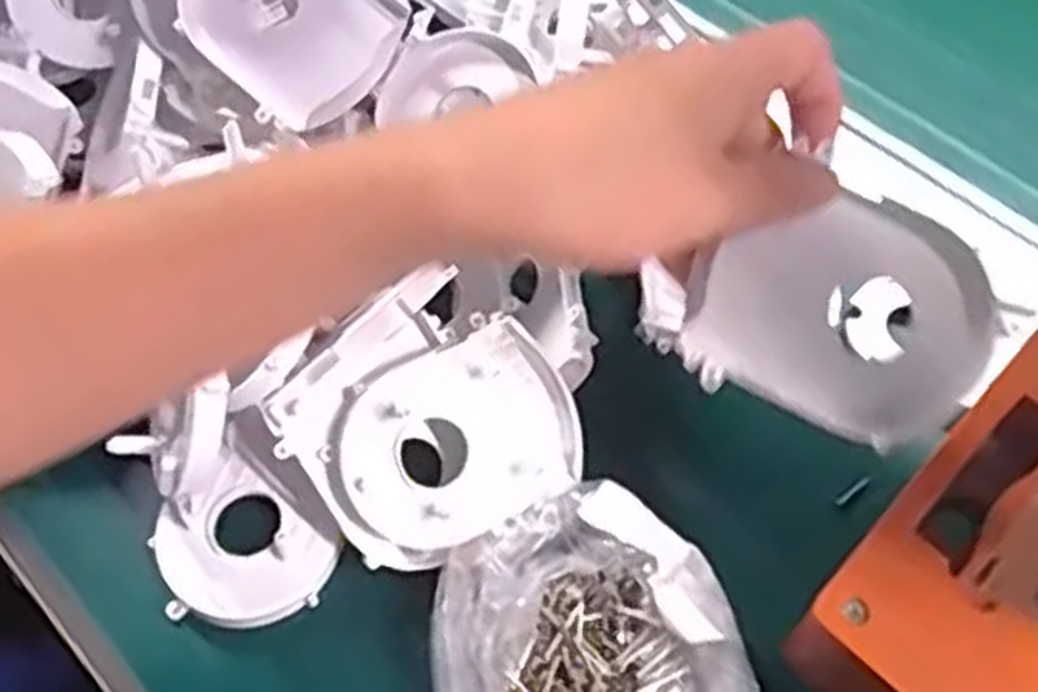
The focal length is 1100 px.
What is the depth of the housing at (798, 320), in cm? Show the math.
Endpoints: (641, 320), (999, 320)
True span ≈ 10.7 cm
Span in the image = 999 − 641 = 358 px
Depth = focal length × true span ÷ span in the image = 1100 × 10.7 ÷ 358 = 32.9 cm
